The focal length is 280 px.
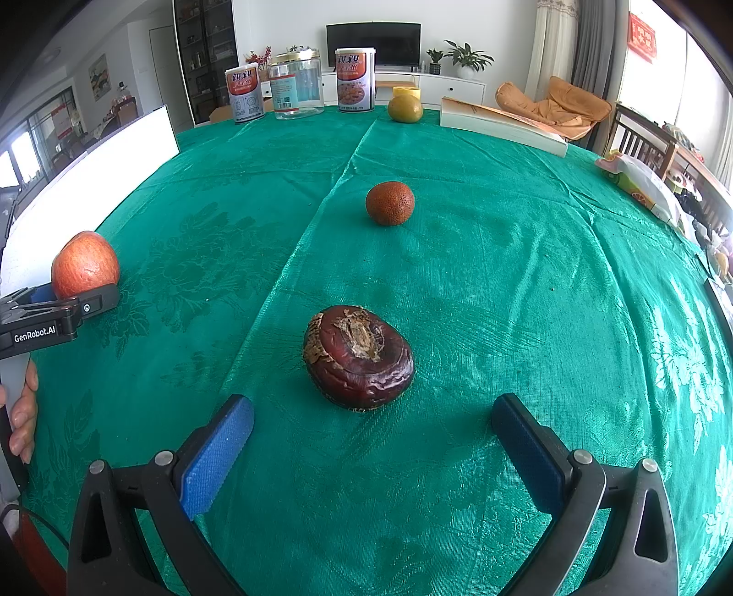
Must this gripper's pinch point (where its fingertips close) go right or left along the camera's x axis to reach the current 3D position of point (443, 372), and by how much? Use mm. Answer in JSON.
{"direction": "right", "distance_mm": 32}

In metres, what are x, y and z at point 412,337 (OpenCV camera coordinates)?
(0.020, 0.010, 0.137)

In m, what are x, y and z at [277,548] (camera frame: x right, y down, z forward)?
(-0.037, 0.091, 0.079)

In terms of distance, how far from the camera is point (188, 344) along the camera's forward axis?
0.134 m

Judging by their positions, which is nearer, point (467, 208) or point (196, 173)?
point (467, 208)

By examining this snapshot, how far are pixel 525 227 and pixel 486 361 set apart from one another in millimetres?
132

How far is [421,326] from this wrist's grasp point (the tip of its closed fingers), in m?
0.041

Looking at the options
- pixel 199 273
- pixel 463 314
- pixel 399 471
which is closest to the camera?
pixel 399 471

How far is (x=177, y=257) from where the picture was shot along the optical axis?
0.583 feet

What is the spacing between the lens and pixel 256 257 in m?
0.173

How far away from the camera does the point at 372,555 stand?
0.258 feet

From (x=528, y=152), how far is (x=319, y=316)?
395 mm

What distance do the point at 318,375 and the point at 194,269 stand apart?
13.6 cm

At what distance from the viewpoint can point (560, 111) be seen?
128.2 centimetres

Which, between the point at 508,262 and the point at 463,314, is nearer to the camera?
the point at 463,314

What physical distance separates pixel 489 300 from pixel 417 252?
0.054 meters

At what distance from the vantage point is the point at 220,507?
86 millimetres

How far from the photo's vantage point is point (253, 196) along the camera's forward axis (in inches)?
8.71

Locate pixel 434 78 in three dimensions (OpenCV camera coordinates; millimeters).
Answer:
(609, -2273, 1941)

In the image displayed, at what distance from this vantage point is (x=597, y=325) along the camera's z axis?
139 mm

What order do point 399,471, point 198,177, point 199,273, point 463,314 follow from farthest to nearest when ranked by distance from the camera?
point 198,177
point 199,273
point 463,314
point 399,471

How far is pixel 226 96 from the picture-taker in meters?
2.249

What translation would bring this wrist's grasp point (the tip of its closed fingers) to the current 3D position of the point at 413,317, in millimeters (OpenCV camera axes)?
(21, -36, 15)

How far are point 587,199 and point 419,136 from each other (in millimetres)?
226

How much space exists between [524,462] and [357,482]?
6.3 centimetres

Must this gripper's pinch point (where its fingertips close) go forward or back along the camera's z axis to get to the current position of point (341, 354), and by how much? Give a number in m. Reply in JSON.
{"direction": "back", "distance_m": 0.028}

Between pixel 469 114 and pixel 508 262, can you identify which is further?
pixel 469 114
